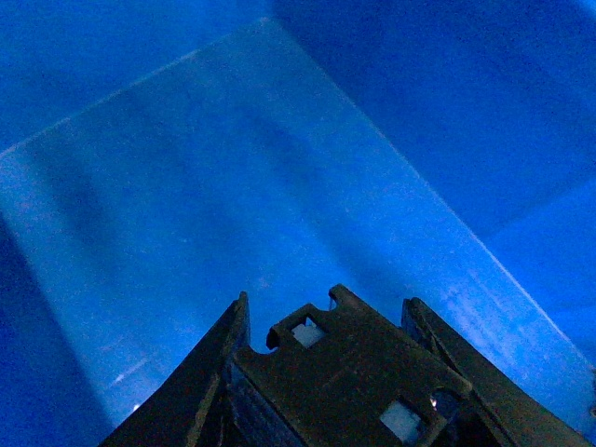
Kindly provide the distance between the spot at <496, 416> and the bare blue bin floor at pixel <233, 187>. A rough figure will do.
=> Approximately 24 cm
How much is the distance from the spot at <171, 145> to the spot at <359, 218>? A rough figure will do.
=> Approximately 16 cm
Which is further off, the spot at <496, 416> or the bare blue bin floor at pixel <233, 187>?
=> The bare blue bin floor at pixel <233, 187>
